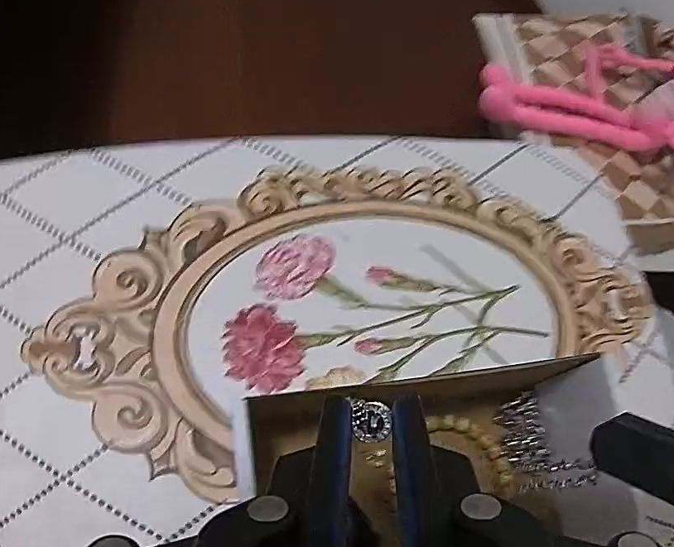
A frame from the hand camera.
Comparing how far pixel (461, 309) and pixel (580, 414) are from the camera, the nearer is pixel (580, 414).
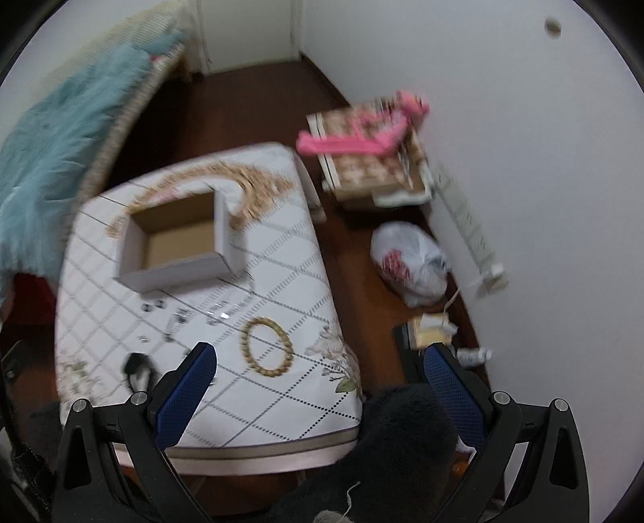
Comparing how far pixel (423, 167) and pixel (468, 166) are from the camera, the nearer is pixel (468, 166).
